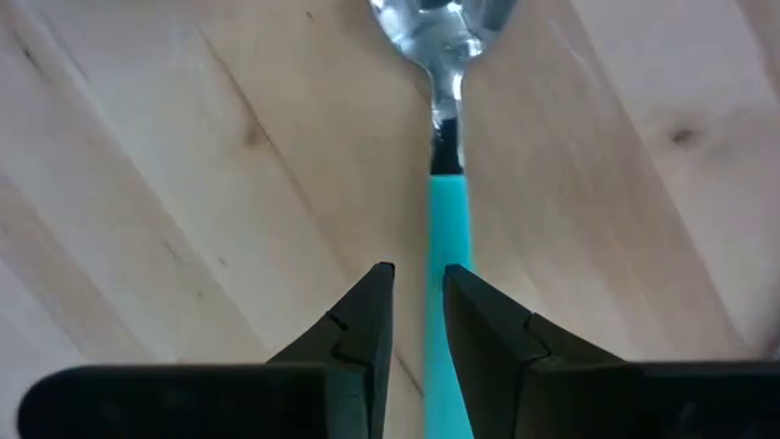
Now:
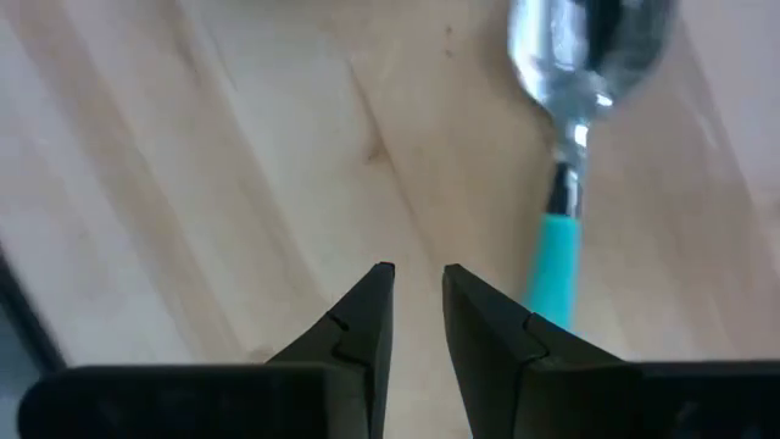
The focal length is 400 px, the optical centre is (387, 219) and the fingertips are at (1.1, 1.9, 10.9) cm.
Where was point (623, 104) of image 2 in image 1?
[495, 47]
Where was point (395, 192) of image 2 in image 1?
[280, 173]
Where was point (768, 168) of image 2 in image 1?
[651, 99]
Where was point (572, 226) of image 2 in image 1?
[461, 184]
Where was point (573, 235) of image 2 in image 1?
[464, 193]
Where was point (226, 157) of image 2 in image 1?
[95, 160]
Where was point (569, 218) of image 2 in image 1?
[458, 177]
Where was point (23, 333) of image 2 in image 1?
out of view
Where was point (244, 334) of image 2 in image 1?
[151, 342]
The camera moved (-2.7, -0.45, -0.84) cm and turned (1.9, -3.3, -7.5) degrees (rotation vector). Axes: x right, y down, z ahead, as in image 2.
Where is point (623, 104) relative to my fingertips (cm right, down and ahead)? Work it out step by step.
Match in image 1: (495, 47)
Lens distortion: small
Corrected for the turn = (495, 47) rotated by (-1.9, 3.3, 7.5) degrees = (539, 76)
Shift in x = 539 − 623 = -84 px
Pixels from centre = 539 − 387 = 152 px
Depth = (focal length × move right − pixels from centre × move ahead) ÷ shift = (400 × (-2.7) − 152 × (-0.84)) ÷ (-84) = (-1080 − (-127.68)) ÷ (-84) = -952.32 ÷ (-84) = 11.3 cm
Right of the camera = (x − centre x) × depth ÷ focal length = (623 − 387) × 11.3 ÷ 400 = 6.7 cm
Down from the camera = (y − centre y) × depth ÷ focal length = (104 − 219) × 11.3 ÷ 400 = -3.2 cm
From the fingertips = (right, down, depth) − fingertips = (6.7, -3.2, 11.3) − (1.1, 1.9, 10.9) = (5.6, -5.1, 0.4) cm
Would closing now pinch that exact spot? no
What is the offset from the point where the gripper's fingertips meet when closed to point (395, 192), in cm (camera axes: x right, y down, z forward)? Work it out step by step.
Match in image 1: (280, 173)
Lens distortion: small
Corrected for the turn = (280, 173) rotated by (-1.9, 3.3, 7.5) degrees = (311, 175)
Shift in x = 311 − 395 = -84 px
Pixels from centre = 311 − 387 = -76 px
Depth = (focal length × move right − pixels from centre × move ahead) ÷ shift = (400 × (-2.7) − (-76) × (-0.84)) ÷ (-84) = (-1080 − 63.84) ÷ (-84) = -1143.84 ÷ (-84) = 13.6 cm
Right of the camera = (x − centre x) × depth ÷ focal length = (395 − 387) × 13.6 ÷ 400 = 0.3 cm
Down from the camera = (y − centre y) × depth ÷ focal length = (192 − 219) × 13.6 ÷ 400 = -0.9 cm
From the fingertips = (right, down, depth) − fingertips = (0.3, -0.9, 13.6) − (1.1, 1.9, 10.9) = (-0.8, -2.8, 2.7) cm
Would closing now pinch that exact spot? no
